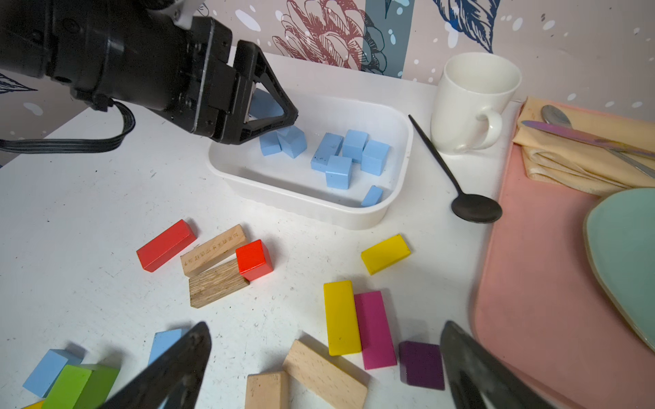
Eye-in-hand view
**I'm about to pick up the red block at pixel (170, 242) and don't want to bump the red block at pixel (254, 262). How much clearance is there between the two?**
About 0.075 m

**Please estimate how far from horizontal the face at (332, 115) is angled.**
About 84°

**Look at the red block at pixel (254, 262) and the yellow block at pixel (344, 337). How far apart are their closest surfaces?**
About 0.064 m

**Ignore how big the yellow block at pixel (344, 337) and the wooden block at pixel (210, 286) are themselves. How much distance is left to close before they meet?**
About 0.085 m

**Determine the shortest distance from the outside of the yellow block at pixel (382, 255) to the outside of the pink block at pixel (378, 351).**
About 0.021 m

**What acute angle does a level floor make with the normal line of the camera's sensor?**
About 57°

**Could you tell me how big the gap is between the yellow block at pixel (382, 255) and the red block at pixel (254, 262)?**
About 0.099 m

